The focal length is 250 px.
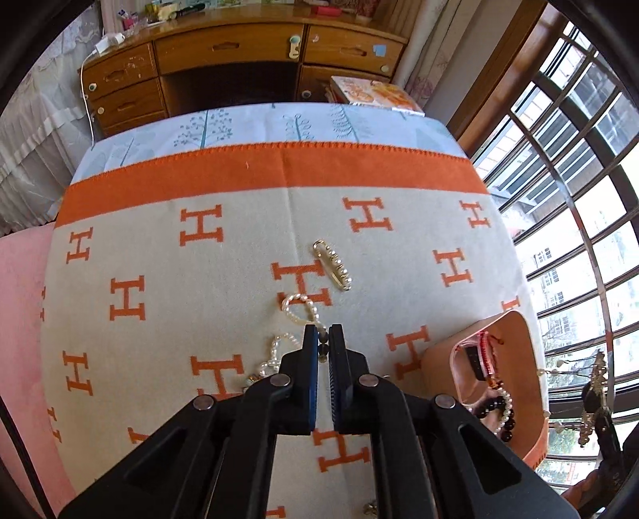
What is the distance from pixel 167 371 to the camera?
0.557 feet

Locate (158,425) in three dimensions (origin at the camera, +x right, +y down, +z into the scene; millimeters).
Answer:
(-140, 136, 150)

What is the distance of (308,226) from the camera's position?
239 mm

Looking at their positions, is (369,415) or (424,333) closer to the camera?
(369,415)

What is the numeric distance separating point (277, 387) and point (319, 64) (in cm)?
90.9

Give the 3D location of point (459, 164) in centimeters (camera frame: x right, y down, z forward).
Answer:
(23.4, -17.5, 32.9)

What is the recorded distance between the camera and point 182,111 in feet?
2.317

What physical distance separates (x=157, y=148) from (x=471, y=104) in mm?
834

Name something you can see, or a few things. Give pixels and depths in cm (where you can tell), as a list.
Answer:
- red bracelet [485, 351]
- wooden desk [227, 52]
- peach tray [514, 331]: 20.5 cm
- white pearl necklace [297, 307]
- orange-and-cream H-patterned blanket [239, 223]: 22.9 cm

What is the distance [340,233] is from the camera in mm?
242

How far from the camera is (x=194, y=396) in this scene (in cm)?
16.7

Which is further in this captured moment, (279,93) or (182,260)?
(279,93)

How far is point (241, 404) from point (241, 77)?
94.4 cm

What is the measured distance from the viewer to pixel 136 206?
0.217 m

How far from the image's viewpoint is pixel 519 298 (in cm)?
25.6

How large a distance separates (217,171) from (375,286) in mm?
214

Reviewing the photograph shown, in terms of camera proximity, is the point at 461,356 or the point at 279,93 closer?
the point at 461,356

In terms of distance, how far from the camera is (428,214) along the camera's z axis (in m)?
0.272
